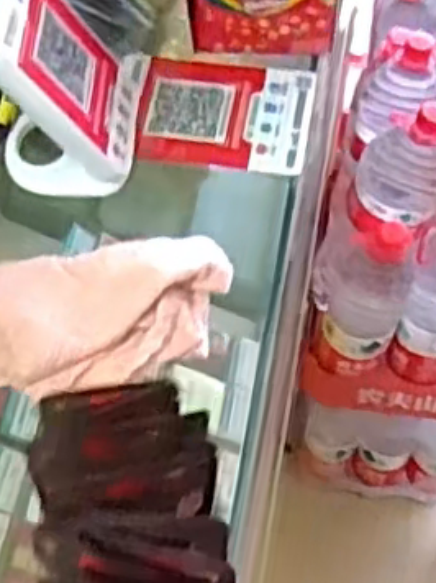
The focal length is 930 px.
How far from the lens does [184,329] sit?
653mm

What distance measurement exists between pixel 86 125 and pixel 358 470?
3.103ft

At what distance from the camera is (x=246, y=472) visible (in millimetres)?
992

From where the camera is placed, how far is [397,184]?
108.5cm

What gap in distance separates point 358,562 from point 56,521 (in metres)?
1.147

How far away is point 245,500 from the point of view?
99.3 cm

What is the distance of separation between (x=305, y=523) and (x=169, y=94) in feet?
3.058

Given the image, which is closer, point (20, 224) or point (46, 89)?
point (46, 89)

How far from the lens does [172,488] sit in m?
0.473

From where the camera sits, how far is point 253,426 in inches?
39.20

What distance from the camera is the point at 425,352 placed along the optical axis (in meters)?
1.182

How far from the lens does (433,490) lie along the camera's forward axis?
5.236 feet

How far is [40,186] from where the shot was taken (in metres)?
0.741

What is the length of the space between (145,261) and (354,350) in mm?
571

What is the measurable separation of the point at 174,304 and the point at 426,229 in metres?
0.507

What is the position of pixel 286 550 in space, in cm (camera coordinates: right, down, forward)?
(11.4, 43.2, 150.7)

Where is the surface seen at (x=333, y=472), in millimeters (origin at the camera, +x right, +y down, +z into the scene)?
(189, 295, 1494)

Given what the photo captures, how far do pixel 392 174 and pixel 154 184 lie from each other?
0.271m

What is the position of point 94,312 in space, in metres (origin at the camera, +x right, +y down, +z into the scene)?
(-0.086, 0.016, 0.642)
